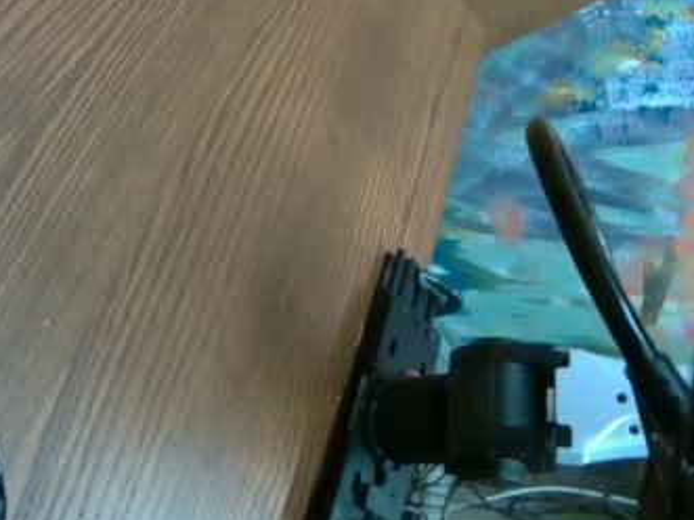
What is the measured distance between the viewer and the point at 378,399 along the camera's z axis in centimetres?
51.0

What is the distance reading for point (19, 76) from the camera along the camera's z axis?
392mm

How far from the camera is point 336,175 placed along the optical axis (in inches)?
22.93

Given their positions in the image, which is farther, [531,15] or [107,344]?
[531,15]

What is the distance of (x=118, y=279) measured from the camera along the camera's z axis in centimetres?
41.2

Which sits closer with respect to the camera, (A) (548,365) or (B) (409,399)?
(A) (548,365)

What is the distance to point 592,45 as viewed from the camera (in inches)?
34.55

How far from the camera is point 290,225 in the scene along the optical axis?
531mm

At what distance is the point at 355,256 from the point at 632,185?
646mm

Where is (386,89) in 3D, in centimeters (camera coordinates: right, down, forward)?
(3.9, -16.8, 66.8)

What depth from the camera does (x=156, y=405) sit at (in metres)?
0.413

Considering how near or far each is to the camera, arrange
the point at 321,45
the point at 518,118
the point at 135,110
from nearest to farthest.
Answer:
the point at 135,110
the point at 321,45
the point at 518,118

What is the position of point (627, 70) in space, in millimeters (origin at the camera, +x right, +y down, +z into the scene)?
(368, -249, 893)

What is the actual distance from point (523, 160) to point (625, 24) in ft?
0.917

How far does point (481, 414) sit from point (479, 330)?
3.733 feet

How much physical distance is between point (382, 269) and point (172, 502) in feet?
0.894

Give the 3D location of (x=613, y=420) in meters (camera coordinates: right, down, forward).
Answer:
(0.155, 0.093, 0.403)

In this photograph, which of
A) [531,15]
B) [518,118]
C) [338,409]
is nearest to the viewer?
[338,409]

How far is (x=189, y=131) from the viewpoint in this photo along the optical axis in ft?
1.561

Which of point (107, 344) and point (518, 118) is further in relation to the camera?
point (518, 118)

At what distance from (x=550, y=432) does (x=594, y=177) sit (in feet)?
2.408

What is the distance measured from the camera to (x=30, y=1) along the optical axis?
0.406 meters

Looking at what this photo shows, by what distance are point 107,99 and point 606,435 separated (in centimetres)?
36.8
